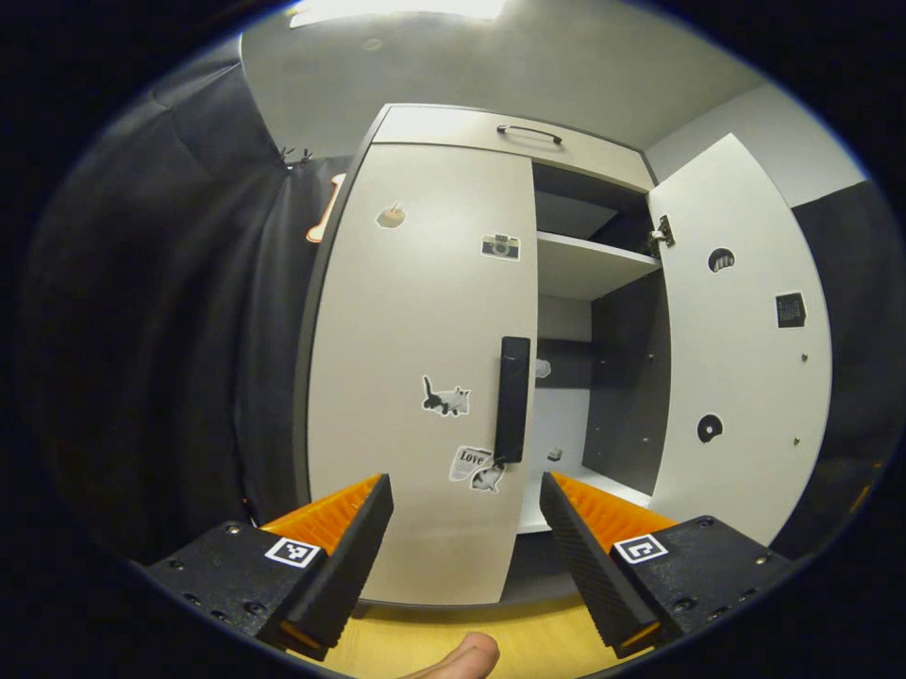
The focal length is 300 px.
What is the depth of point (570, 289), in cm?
60.1
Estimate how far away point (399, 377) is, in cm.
30.4
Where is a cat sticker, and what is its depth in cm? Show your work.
Pixel: (441, 402)
Endpoints: (425, 393), (468, 406)
Apparent span = √((468 - 425)² + (406 - 393)²) = 45 px
Actual span ≈ 4.8 cm
Depth = focal length · actual span / apparent span = 300 · 4.8 / 45 = 32.0 cm
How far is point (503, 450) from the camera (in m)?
0.28
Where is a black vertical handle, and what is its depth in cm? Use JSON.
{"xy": [516, 345], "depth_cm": 28.6}
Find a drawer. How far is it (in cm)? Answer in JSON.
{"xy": [445, 125], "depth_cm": 36.4}
